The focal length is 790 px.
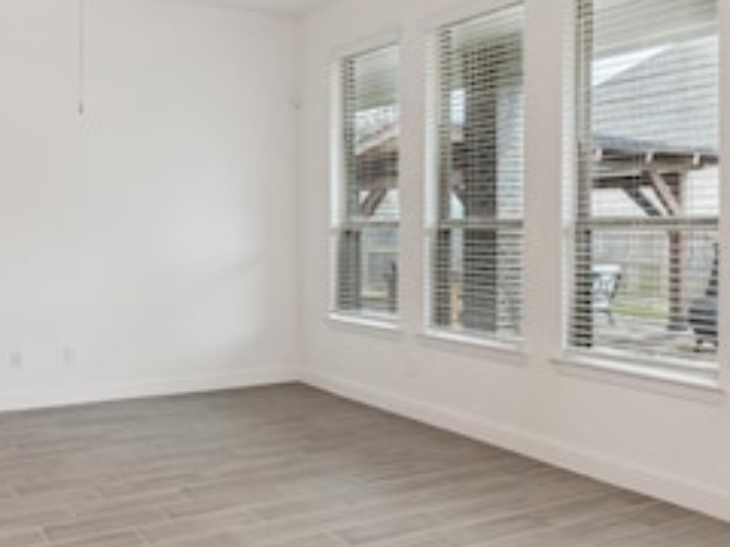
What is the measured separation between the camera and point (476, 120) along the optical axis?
5.24m

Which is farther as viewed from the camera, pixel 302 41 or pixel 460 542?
pixel 302 41

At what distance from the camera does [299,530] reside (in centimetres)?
347

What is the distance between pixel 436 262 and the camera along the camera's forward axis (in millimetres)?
5544

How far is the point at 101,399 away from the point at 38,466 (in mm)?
1603

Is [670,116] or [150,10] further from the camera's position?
[150,10]

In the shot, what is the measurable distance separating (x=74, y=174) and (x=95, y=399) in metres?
1.69

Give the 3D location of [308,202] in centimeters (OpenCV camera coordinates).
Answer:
(-54, -61, 662)

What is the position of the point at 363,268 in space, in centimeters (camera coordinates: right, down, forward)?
(-9, -5, 630)

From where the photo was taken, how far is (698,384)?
4.11 m

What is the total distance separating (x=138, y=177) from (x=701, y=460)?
3.93m

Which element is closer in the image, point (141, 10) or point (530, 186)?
point (530, 186)

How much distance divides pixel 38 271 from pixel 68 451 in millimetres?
1550

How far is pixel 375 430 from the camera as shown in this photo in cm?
525

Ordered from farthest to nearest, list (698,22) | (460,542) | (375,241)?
(375,241) > (698,22) > (460,542)

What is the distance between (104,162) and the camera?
18.4ft

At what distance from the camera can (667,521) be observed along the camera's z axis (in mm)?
3954

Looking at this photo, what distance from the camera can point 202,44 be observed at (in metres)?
6.07

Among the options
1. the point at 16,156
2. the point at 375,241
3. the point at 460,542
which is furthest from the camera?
the point at 375,241

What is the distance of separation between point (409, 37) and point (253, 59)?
1.48 meters

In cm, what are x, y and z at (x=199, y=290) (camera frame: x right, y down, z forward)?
(-137, 13, 617)

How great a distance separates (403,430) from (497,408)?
24.3 inches

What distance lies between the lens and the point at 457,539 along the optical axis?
3.53 metres
